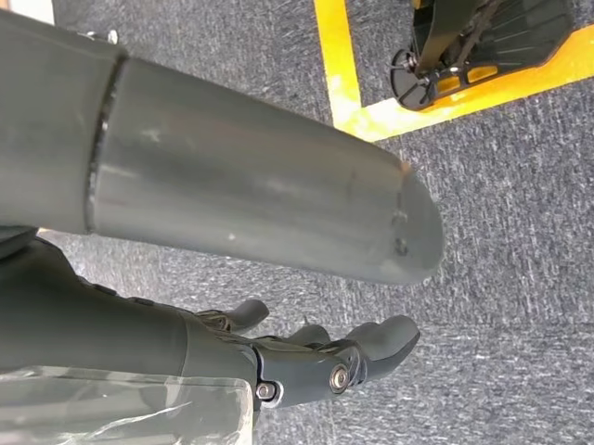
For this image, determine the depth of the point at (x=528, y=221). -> 48.3 centimetres
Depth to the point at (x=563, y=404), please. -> 47.3 centimetres
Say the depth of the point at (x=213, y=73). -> 82.1 centimetres
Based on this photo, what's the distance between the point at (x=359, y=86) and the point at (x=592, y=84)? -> 30.4 centimetres
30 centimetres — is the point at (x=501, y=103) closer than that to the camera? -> no
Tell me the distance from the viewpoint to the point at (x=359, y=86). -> 62.3 centimetres
